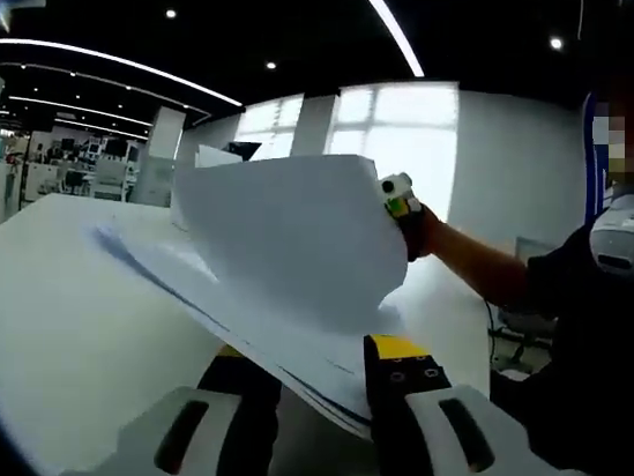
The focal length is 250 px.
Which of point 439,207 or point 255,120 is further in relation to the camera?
point 255,120

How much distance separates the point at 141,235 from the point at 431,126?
2.891 metres

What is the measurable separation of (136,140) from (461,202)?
7.349m

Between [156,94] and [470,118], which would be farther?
[156,94]

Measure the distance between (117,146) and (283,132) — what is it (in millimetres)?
4558

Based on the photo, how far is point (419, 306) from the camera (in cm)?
37.7

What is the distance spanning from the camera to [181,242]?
0.463m

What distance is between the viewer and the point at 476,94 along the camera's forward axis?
1988mm

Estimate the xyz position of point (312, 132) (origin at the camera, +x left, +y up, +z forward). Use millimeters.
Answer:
(69, 1559, 3371)

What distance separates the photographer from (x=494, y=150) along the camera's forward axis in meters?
1.934

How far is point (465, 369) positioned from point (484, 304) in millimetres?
323

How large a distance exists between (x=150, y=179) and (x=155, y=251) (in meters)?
1.081

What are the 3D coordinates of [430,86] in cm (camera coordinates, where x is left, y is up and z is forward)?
(-139.8, 184.0, 232.6)

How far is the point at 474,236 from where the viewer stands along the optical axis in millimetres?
2113

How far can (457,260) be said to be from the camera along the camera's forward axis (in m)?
0.412

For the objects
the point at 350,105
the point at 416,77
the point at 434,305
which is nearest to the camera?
the point at 434,305

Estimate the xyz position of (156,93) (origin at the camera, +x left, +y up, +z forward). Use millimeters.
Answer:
(3412, 2981, 3612)

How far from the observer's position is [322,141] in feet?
10.687

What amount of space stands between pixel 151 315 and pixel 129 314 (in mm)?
22

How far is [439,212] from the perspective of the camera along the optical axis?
236.2cm

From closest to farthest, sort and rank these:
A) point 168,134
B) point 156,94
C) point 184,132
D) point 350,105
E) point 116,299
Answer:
point 116,299 → point 350,105 → point 156,94 → point 168,134 → point 184,132

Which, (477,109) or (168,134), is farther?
(168,134)

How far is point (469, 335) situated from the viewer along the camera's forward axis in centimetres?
27.0
